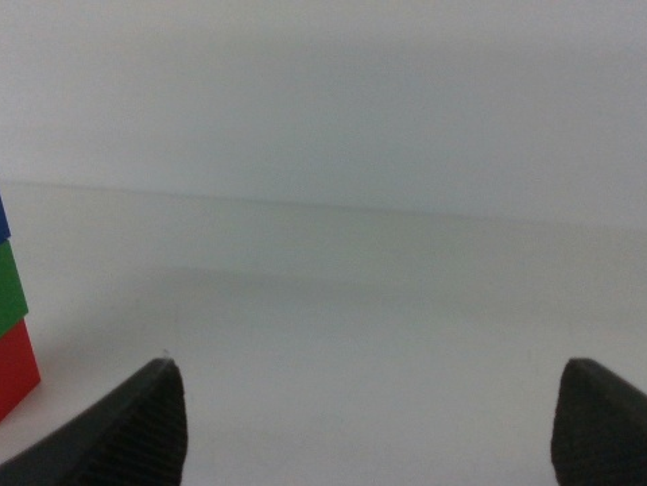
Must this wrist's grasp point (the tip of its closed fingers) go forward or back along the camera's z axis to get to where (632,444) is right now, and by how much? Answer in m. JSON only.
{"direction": "back", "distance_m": 0.028}

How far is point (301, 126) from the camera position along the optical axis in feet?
2.043

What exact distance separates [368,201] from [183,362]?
0.304 metres

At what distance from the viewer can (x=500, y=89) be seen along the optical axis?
578 mm

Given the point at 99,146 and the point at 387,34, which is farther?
the point at 99,146

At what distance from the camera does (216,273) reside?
51.8 centimetres

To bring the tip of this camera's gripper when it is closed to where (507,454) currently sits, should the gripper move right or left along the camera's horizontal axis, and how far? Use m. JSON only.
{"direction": "right", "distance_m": 0.096}

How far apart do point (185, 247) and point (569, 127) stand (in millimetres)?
381

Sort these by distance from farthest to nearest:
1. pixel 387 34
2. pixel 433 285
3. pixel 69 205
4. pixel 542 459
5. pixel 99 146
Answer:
pixel 99 146, pixel 69 205, pixel 387 34, pixel 433 285, pixel 542 459

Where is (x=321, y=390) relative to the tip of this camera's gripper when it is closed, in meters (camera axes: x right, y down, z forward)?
(-0.011, 0.064, 0.276)

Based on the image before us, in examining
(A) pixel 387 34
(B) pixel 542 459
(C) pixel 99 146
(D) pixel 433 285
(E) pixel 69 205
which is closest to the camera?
(B) pixel 542 459

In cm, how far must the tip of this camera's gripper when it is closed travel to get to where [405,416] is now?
27.1

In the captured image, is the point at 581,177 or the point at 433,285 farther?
the point at 581,177

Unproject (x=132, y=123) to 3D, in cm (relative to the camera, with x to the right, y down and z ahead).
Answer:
(-20.2, -12.7, 65.5)

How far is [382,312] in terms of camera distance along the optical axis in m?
0.474

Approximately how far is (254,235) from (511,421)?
0.977 ft

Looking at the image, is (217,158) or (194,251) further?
(217,158)

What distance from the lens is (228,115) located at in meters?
0.630

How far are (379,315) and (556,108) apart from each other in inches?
10.94

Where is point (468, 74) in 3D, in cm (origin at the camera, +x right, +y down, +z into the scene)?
(13.7, -15.9, 57.6)

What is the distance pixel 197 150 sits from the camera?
655 millimetres

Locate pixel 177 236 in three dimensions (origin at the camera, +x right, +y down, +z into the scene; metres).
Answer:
(-0.136, -0.006, 0.571)

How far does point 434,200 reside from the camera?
64.0 cm

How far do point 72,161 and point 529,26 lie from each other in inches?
19.62

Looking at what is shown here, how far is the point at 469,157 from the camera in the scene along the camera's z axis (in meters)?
0.612

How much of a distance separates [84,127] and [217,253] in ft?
0.800

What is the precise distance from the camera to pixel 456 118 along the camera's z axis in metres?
0.596
